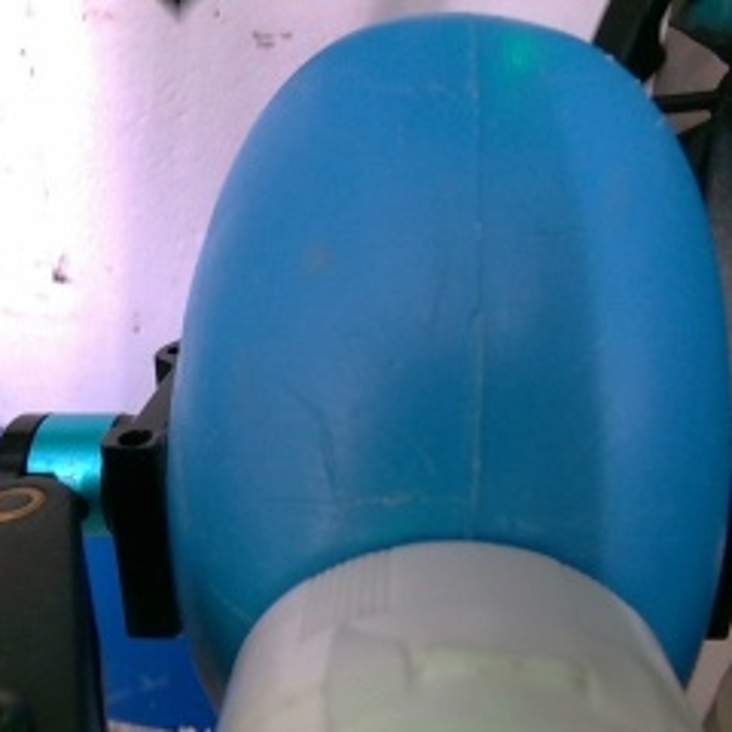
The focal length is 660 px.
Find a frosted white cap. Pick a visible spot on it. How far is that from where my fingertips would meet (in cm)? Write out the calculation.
Where the fingertips would meet: at (404, 410), depth ~ 11.4 cm
Frosted white cap: at (449, 635), depth ~ 5.2 cm
Forward = object depth - fingertip depth = 5.2 - 11.4 = -6.2 cm
Right of the fingertips ~ -0.2 cm
Down from the fingertips ~ 1.4 cm
Total distance = sqrt(forward**2 + right**2 + down**2) = sqrt((-6.2)**2 + (-0.2)**2 + 1.4**2) = 6.4 cm
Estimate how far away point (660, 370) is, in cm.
6.7
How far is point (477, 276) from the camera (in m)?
0.07
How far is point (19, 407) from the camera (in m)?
0.34
